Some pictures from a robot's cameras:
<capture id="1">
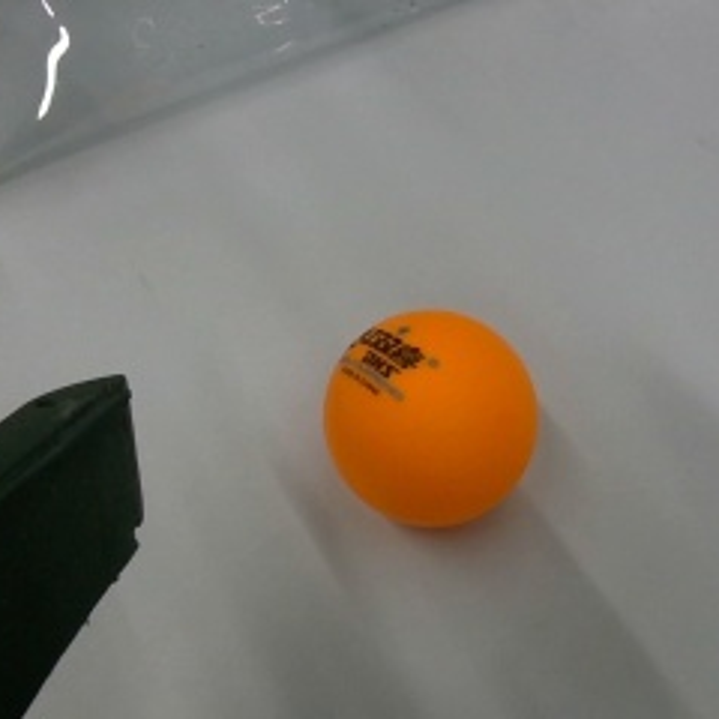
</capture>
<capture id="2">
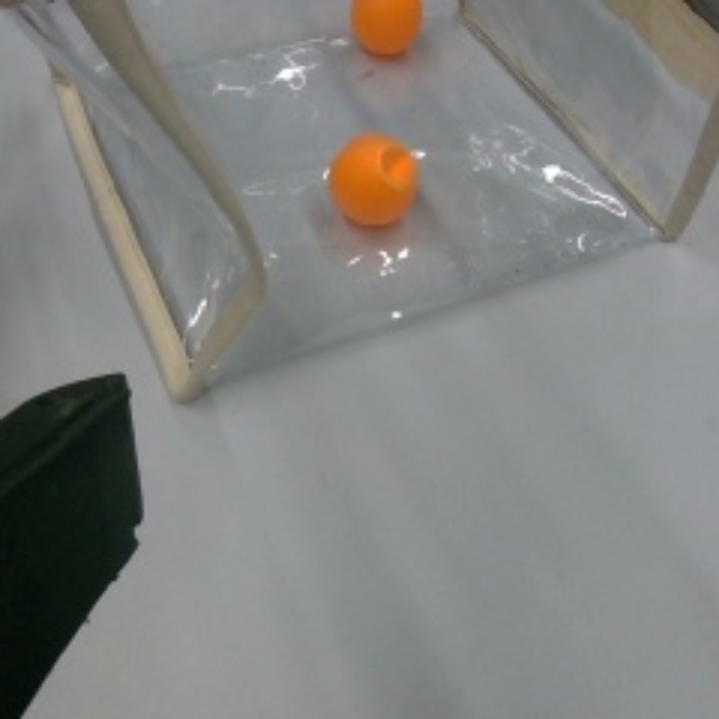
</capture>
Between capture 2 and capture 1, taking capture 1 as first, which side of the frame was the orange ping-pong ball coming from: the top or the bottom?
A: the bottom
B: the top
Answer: A: the bottom
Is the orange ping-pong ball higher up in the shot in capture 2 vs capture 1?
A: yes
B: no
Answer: A: yes
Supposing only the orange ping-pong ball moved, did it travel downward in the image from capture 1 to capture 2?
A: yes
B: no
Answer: B: no
